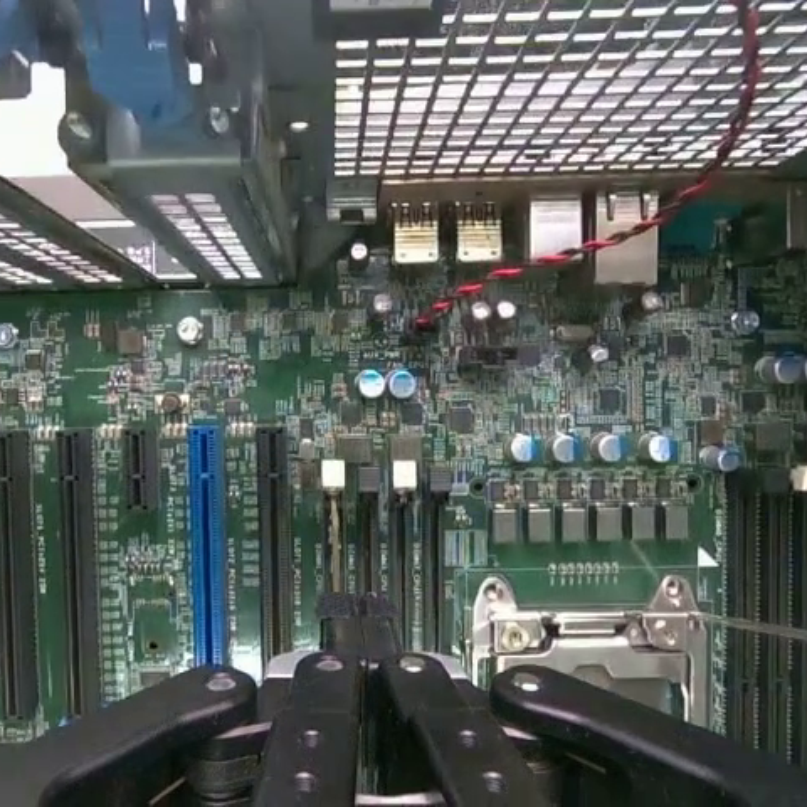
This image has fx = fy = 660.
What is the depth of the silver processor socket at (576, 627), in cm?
20.7
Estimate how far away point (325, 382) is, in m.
0.208
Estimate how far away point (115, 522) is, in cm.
21.0
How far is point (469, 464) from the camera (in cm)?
20.7
